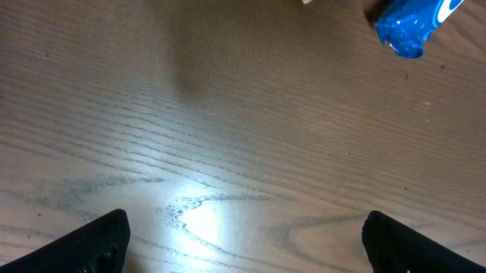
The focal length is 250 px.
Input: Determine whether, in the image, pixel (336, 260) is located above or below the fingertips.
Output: below
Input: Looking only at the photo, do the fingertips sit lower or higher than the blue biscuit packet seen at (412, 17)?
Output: lower
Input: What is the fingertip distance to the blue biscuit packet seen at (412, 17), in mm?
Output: 197 millimetres
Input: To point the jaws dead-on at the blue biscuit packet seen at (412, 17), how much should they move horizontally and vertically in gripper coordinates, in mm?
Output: right 126 millimetres, up 72 millimetres
